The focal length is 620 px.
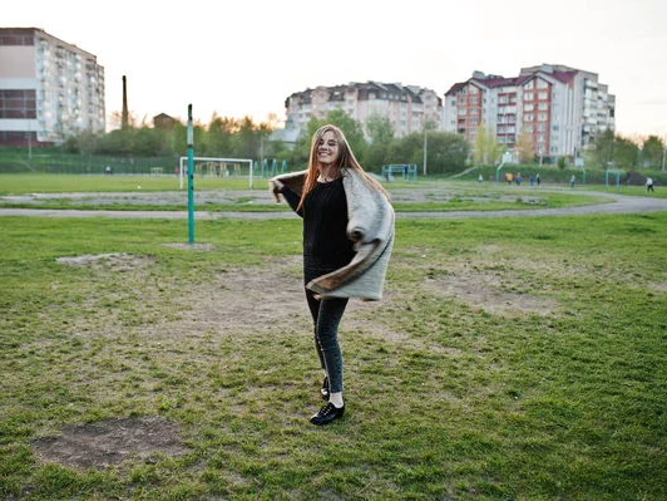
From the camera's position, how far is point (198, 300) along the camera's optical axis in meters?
7.83

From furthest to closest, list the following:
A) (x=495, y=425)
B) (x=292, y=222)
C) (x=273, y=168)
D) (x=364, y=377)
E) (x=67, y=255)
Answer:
(x=273, y=168)
(x=292, y=222)
(x=67, y=255)
(x=364, y=377)
(x=495, y=425)

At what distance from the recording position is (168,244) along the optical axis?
42.4 ft

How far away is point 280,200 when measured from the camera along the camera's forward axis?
16.1ft

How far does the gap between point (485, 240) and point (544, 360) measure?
30.5 feet

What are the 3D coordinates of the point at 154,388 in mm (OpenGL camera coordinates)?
(-1383, -1068, -4778)

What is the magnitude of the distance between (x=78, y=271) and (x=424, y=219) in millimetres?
12678

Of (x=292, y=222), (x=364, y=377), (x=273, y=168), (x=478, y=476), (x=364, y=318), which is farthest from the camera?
(x=273, y=168)

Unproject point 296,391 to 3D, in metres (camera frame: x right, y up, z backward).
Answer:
(-0.29, -1.09, -4.80)

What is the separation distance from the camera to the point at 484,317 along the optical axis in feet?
23.6

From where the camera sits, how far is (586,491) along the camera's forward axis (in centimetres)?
335

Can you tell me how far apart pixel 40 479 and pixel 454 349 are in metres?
3.76

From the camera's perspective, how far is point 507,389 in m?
4.82

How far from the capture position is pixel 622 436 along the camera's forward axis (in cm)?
400

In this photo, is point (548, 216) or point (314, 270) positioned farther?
point (548, 216)

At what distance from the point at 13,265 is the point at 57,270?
0.94 meters

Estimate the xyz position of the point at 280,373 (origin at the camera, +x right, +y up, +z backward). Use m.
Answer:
(-0.45, -1.03, -5.20)

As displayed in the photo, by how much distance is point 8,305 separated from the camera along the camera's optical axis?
727 centimetres

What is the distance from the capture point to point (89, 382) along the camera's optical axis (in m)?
4.89

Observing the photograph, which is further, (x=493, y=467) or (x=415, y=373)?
(x=415, y=373)

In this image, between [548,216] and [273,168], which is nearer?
[548,216]

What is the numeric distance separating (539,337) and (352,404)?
2.69 m

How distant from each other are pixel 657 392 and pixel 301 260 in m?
7.07
